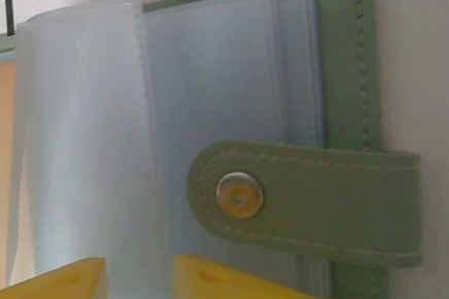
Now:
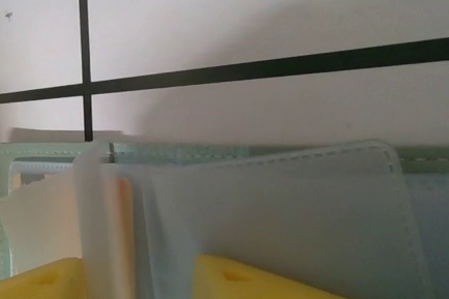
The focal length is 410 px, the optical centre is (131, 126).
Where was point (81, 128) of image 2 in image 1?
[4, 31]
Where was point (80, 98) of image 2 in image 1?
[2, 2]
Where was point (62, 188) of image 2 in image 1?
out of view
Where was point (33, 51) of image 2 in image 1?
out of view
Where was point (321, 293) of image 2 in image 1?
on the gripper
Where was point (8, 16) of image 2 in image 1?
out of view
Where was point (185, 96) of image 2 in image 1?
out of view
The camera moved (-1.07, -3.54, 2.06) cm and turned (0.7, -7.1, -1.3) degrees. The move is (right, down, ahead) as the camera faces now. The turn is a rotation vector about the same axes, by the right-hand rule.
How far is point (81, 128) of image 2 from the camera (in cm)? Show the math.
Match in image 1: (4, 31)
Lens distortion: small
With the camera's turn undone = (4, 31) rotated by (-0.7, 7.1, 1.3) degrees = (60, 37)
Shift in y = 37 − 128 = -91 px
Pixels from centre = 37 − 126 = -89 px
Depth = (focal length × move down − pixels from centre × move ahead) ÷ shift = (410 × (-3.54) − (-89) × 2.06) ÷ (-91) = (-1451.4 − (-183.34)) ÷ (-91) = -1268.06 ÷ (-91) = 13.9 cm
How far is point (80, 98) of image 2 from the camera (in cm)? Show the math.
Match in image 1: (2, 2)
Lens distortion: small
With the camera's turn undone = (2, 2) rotated by (-0.7, 7.1, 1.3) degrees = (59, 9)
Shift in y = 9 − 98 = -89 px
Pixels from centre = 9 − 126 = -117 px
Depth = (focal length × move down − pixels from centre × move ahead) ÷ shift = (410 × (-3.54) − (-117) × 2.06) ÷ (-89) = (-1451.4 − (-241.02)) ÷ (-89) = -1210.38 ÷ (-89) = 13.6 cm
